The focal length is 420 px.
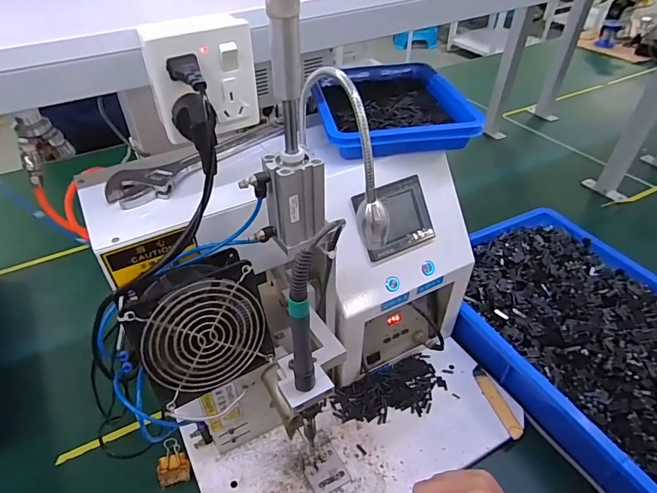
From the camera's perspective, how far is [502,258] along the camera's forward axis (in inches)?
26.44

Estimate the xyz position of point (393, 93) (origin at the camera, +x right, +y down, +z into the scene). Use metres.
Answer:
(0.084, -0.203, 0.589)

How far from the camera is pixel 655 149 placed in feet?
3.416

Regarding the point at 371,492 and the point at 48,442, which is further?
the point at 48,442

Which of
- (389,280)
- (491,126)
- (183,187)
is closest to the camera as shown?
(183,187)

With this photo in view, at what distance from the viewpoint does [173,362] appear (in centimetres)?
36.6

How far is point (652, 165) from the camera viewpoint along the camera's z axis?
3.418 feet

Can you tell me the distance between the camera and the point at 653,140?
1.050m

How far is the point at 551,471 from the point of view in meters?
0.500

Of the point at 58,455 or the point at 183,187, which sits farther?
the point at 58,455

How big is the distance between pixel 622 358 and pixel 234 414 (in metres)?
0.479

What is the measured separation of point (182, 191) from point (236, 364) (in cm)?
18.6

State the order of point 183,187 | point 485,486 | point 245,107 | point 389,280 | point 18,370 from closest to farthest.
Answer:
point 485,486, point 245,107, point 183,187, point 389,280, point 18,370

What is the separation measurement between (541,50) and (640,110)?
0.350 m

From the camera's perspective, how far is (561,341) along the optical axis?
57.2cm

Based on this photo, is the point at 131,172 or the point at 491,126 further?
the point at 491,126

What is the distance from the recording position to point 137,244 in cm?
38.9

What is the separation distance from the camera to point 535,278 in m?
0.644

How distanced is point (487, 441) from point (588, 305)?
0.244 meters

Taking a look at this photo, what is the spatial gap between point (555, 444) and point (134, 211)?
1.783 ft

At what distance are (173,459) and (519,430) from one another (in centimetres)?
42.0

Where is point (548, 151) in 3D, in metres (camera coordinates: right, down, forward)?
(0.550, -0.234, 1.123)

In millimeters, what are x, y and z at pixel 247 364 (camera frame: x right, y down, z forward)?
(-82, 119, 411)
